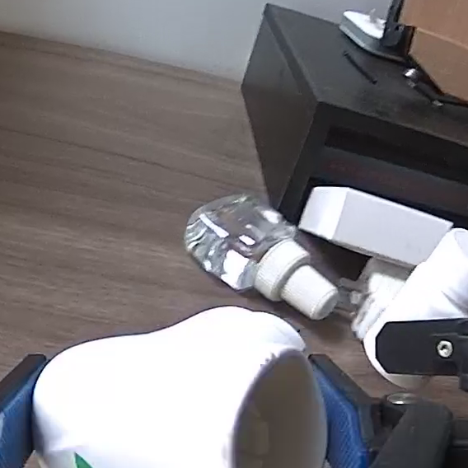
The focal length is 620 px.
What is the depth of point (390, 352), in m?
0.173
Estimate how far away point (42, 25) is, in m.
0.492
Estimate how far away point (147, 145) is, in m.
0.381
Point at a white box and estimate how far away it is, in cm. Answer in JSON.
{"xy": [371, 225], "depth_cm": 27.1}
